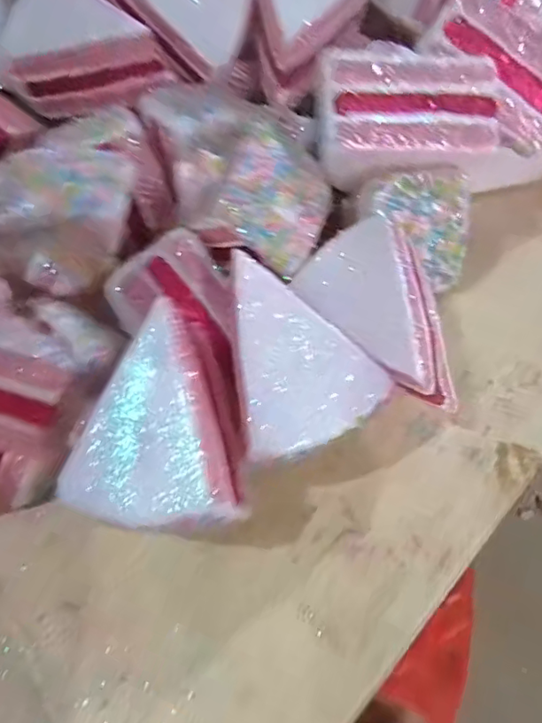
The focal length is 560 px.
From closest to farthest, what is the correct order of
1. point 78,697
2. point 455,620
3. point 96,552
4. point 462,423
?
point 78,697 < point 96,552 < point 462,423 < point 455,620

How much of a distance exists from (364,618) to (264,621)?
0.132 ft

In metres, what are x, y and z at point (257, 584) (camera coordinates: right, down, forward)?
(-0.006, 0.094, 0.235)

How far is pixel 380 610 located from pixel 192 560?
0.265 ft

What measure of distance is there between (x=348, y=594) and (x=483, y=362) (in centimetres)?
14.1

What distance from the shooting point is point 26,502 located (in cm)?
26.2

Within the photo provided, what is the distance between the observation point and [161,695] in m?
0.21

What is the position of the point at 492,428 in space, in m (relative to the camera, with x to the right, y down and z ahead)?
(0.108, 0.033, 0.273)

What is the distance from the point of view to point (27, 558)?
0.822ft

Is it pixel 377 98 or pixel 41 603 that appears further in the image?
pixel 377 98

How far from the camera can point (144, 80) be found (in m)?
0.33

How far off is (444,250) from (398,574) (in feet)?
0.56

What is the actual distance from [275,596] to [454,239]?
20.4cm

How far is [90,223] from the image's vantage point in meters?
0.25

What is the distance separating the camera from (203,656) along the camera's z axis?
22.0 centimetres

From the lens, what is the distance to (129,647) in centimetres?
22.4

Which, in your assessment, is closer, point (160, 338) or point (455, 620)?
point (160, 338)

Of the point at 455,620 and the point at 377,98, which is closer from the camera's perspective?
the point at 377,98

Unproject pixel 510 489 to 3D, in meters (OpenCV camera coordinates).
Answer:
(0.108, 0.058, 0.251)

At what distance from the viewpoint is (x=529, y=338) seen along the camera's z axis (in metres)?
0.30

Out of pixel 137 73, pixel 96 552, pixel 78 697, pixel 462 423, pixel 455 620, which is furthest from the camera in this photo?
pixel 455 620

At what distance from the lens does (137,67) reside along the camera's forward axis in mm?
328

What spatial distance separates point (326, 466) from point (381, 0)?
12.57 inches
